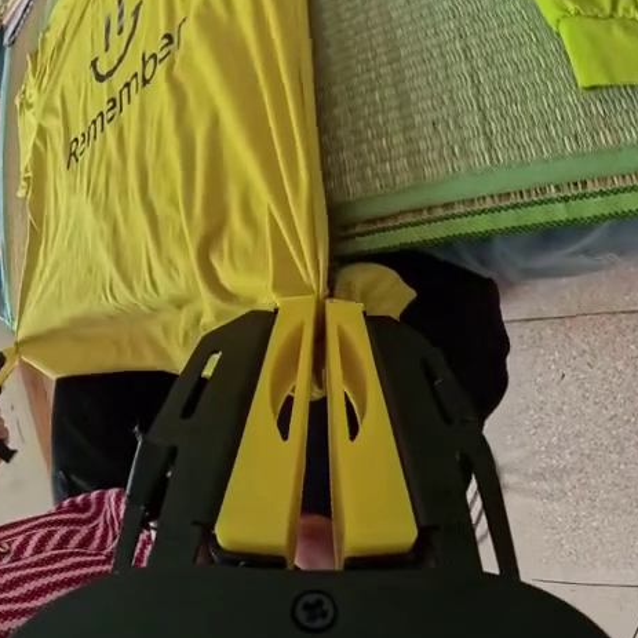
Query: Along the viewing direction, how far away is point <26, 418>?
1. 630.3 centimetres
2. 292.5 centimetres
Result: 2.
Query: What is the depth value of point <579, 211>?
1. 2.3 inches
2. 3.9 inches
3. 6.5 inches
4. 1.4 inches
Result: 3.
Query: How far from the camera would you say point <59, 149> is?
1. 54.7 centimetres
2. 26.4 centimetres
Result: 1.
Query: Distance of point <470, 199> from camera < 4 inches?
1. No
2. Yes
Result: 1.
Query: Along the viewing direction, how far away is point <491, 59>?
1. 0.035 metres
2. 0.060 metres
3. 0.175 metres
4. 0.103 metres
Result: 3.
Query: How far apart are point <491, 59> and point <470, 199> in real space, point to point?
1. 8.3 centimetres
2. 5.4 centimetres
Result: 1.
